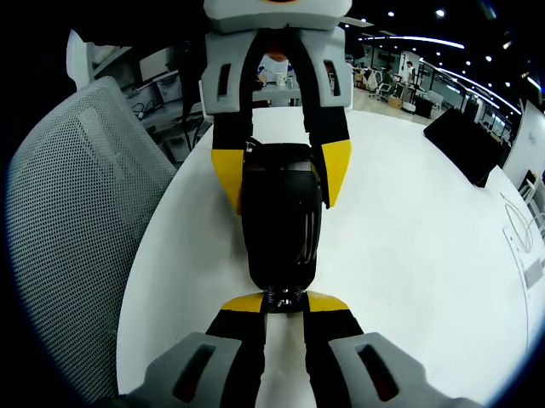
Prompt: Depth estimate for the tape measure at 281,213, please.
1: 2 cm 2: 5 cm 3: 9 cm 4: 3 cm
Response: 3

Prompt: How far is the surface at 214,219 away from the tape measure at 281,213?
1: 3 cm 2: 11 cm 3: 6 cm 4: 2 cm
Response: 2

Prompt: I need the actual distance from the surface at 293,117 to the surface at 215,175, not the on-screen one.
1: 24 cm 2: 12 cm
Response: 1

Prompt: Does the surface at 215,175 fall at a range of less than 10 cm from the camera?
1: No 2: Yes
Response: 1

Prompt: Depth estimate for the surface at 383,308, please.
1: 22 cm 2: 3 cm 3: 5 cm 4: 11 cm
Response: 4

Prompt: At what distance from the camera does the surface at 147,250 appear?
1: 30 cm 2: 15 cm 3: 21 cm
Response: 2

